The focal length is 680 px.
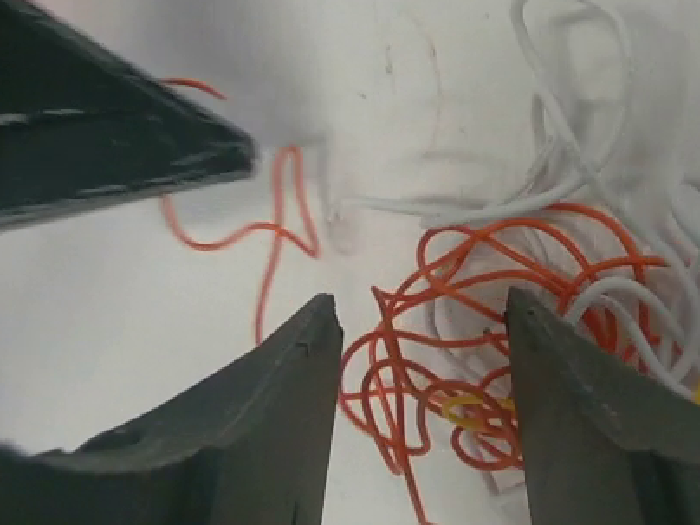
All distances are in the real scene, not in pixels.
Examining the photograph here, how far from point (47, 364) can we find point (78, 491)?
0.360 m

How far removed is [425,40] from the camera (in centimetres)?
18.7

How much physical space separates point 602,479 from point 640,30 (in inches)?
4.34

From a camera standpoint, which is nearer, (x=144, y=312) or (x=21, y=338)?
(x=144, y=312)

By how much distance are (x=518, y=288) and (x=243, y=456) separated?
105 mm

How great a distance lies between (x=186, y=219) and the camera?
0.277 m

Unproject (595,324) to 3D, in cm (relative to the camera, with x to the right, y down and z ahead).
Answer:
(5.6, 1.4, 14.9)

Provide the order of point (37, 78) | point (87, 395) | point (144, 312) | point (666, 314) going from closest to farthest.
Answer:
point (666, 314)
point (37, 78)
point (144, 312)
point (87, 395)

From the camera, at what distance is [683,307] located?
5.42 inches

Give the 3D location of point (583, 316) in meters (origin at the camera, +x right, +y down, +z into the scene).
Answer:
(0.053, 0.012, 0.151)

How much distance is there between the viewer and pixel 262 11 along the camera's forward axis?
0.240 metres

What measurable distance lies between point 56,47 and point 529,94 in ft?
0.398

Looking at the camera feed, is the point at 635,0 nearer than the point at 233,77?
Yes

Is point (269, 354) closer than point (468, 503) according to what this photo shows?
Yes

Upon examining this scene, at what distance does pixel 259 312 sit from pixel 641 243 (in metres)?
0.141

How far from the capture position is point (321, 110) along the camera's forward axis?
21.9 centimetres

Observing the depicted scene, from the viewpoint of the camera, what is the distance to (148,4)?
0.297 metres

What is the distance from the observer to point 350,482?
213mm

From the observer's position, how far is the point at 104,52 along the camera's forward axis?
0.604 ft

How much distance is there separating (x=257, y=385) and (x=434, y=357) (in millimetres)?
98

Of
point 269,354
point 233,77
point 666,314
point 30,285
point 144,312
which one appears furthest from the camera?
point 30,285

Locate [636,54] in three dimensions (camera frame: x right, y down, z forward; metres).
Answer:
(0.064, -0.047, 0.143)

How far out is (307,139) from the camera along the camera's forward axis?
224 millimetres
